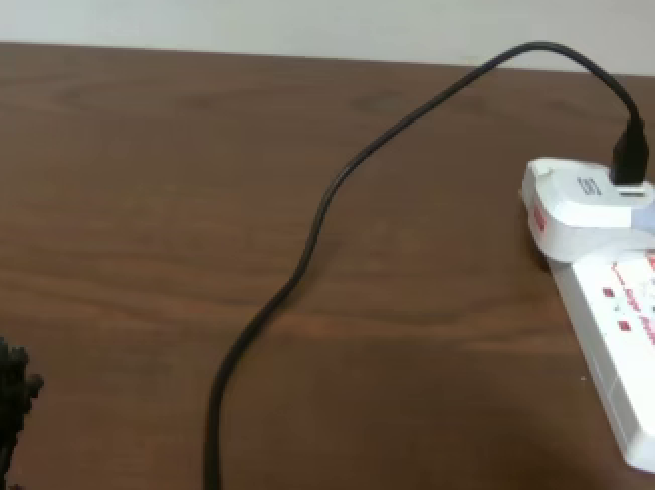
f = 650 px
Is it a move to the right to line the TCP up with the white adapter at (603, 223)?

Yes

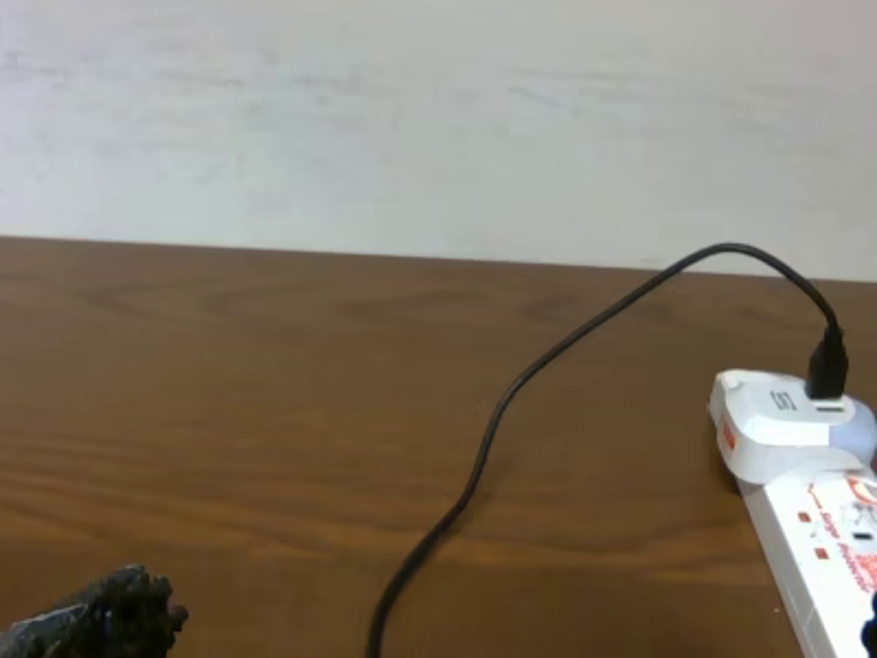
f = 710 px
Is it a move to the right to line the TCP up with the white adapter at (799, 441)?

Yes

